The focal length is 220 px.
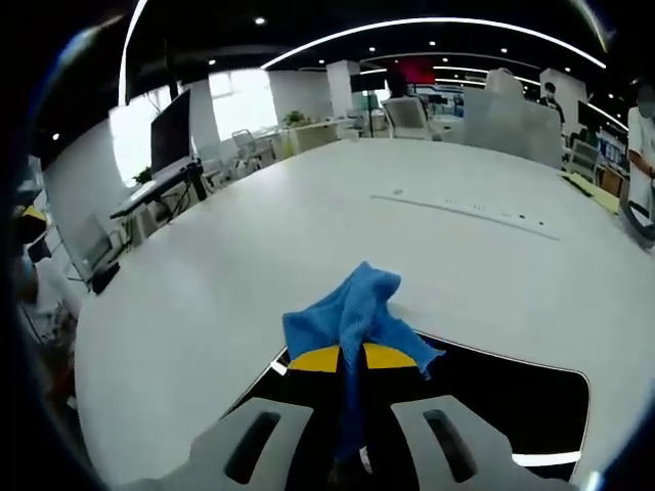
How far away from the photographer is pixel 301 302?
17.5 cm

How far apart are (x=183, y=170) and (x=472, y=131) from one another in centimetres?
100.5

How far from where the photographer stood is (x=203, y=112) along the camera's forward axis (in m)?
3.034

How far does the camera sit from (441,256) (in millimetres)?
196

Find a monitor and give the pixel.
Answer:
(169, 128)

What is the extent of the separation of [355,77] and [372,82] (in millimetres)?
354

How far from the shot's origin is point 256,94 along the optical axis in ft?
12.356

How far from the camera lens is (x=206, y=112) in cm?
308.5

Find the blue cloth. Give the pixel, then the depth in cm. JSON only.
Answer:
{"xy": [353, 307], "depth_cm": 12.7}

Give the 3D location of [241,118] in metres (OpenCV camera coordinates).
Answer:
(-2.221, -2.953, 3.726)

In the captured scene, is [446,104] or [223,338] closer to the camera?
[223,338]

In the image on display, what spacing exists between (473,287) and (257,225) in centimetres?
28.8

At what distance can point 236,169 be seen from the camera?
141.83 inches

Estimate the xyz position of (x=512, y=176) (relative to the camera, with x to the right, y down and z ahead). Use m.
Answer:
(0.405, -0.178, 0.369)

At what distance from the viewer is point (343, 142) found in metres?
0.859

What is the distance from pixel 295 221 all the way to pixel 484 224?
25.5cm

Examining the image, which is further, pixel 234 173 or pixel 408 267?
pixel 234 173

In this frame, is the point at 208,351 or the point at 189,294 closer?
the point at 208,351

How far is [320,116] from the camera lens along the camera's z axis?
208.97 inches
